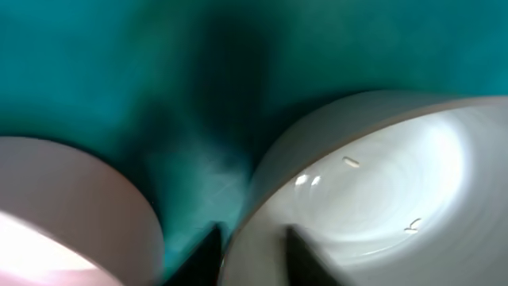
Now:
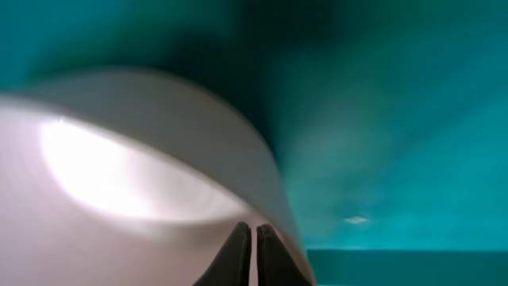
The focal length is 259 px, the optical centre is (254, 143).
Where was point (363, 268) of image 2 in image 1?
out of view
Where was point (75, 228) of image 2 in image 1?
out of view
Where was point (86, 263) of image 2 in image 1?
out of view
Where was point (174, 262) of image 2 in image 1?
out of view
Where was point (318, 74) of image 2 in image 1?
[249, 169]
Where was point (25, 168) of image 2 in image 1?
out of view
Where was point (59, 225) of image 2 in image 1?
out of view
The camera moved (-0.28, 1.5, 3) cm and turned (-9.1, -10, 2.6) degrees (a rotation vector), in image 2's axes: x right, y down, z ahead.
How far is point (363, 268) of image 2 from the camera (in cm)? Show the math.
Same point in image 1: out of view, so can't triangulate
Estimated depth ≈ 13.1 cm
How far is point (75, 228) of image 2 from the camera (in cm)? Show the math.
Same point in image 1: out of view, so can't triangulate
Estimated depth ≈ 12.8 cm
